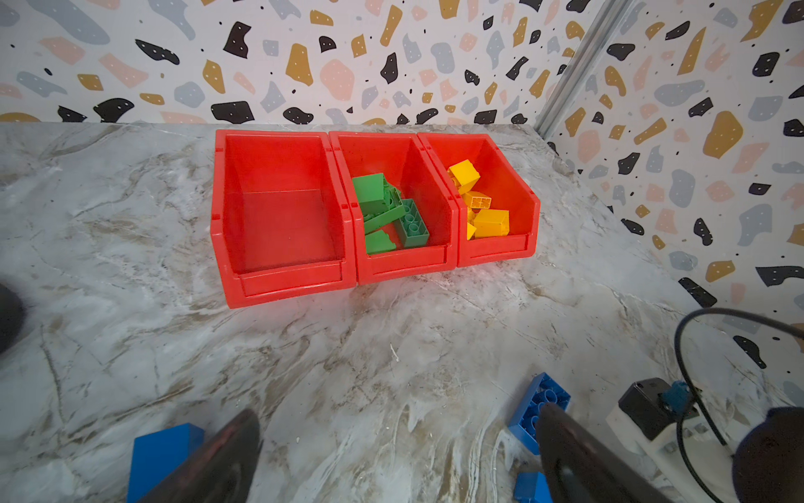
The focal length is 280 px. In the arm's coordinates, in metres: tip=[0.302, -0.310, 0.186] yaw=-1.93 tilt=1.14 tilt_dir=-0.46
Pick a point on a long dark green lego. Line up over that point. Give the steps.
Long dark green lego: pixel (411, 229)
Spot straight below the gripper: (348, 473)
Offset right in the picture ≈ 0.056 m
Offset up in the picture ≈ 0.243 m
Picture right, in the arm's axes = (cos(yaw), sin(yaw)) = (cos(-1.93), sin(-1.93)) = (-0.352, -0.936)
Picture up, in the arm's axes = (-sin(yaw), cos(yaw)) = (0.936, -0.352)
Move = offset right * picture right + offset up * picture up = 0.056 * (-0.352, -0.936) + 0.243 * (0.936, -0.352) = (0.208, -0.138) m
Goal = tip + move = (0.302, -0.310) + (0.208, -0.138) = (0.510, -0.448) m
Length of the move = sqrt(0.208^2 + (-0.138)^2) = 0.250 m
Lined up before moving (within 0.02 m)? 0.250 >= 0.02, so no
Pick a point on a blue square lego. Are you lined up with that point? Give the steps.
Blue square lego: pixel (163, 449)
Spot straight below the gripper: (348, 473)
Offset right in the picture ≈ -0.128 m
Offset up in the picture ≈ 0.010 m
Picture right, in the arm's axes = (cos(yaw), sin(yaw)) = (cos(-1.93), sin(-1.93)) = (-0.352, -0.936)
Picture up, in the arm's axes = (-sin(yaw), cos(yaw)) = (0.936, -0.352)
Move = offset right * picture right + offset up * picture up = -0.128 * (-0.352, -0.936) + 0.010 * (0.936, -0.352) = (0.054, 0.116) m
Goal = tip + move = (0.302, -0.310) + (0.054, 0.116) = (0.356, -0.194) m
Length of the move = sqrt(0.054^2 + 0.116^2) = 0.128 m
Lined up (within 0.02 m)? 0.128 >= 0.02, so no
